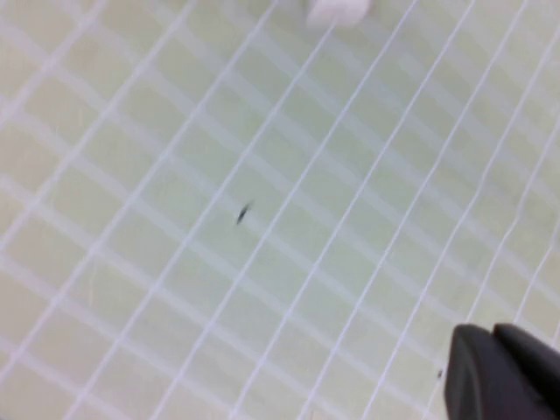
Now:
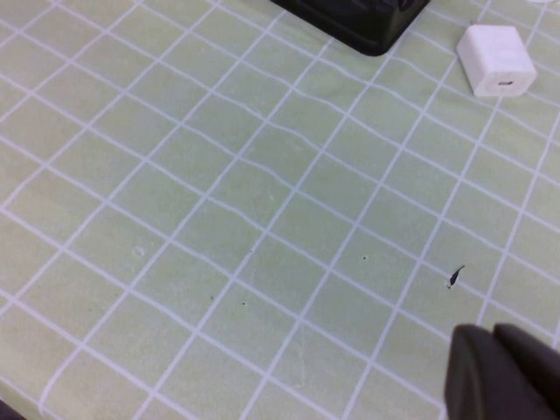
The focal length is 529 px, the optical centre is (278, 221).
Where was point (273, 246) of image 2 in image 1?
[73, 174]
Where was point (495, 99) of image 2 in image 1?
[327, 25]
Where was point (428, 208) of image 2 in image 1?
[234, 144]
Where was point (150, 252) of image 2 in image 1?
out of view
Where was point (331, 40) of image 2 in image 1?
out of view
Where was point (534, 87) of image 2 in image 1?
[367, 19]
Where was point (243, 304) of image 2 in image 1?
[37, 231]
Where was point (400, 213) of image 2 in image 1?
[207, 147]
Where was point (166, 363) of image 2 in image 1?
out of view
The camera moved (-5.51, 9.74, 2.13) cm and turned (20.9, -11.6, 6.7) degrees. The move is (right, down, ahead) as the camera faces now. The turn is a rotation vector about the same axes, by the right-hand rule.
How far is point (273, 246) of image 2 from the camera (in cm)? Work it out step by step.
Same point in image 1: (73, 174)
Lens distortion: small
Without the rotation = (73, 174) rotated by (-20.9, 11.6, -6.7) degrees = (191, 386)
Disparity in y = 386 − 246 = 140 px
Pixels from centre = 386 − 221 = 165 px
Depth = (focal length × move down − pixels from centre × move ahead) ÷ disparity = (529 × 9.74 − 165 × 2.13) ÷ 140 = (5152.46 − 351.45) ÷ 140 = 4801.01 ÷ 140 = 34.3 cm
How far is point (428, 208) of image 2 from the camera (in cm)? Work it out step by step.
Same point in image 1: (234, 144)
Lens distortion: small
Without the rotation = (234, 144) rotated by (-20.9, 11.6, -6.7) degrees = (345, 339)
Disparity in y = 339 − 208 = 131 px
Pixels from centre = 339 − 221 = 118 px
Depth = (focal length × move down − pixels from centre × move ahead) ÷ disparity = (529 × 9.74 − 118 × 2.13) ÷ 131 = (5152.46 − 251.34) ÷ 131 = 4901.12 ÷ 131 = 37.4 cm
